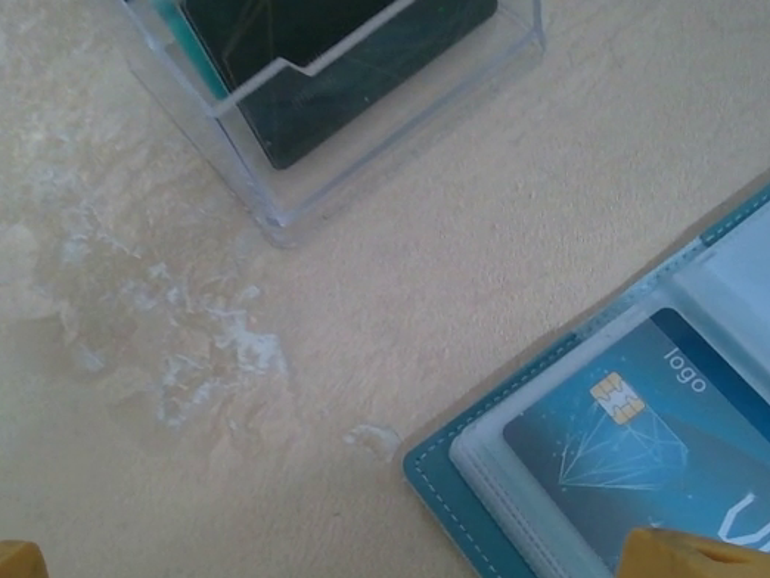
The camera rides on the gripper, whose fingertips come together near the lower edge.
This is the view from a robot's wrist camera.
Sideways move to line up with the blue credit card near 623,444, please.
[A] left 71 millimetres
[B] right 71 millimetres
B

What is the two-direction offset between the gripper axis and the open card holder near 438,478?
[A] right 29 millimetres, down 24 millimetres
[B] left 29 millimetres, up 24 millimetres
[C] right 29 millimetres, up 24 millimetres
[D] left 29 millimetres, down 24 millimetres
A

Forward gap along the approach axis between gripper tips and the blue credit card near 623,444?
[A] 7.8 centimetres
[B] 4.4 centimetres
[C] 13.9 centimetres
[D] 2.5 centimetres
B

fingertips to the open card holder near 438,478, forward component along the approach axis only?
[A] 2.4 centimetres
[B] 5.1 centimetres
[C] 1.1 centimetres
B

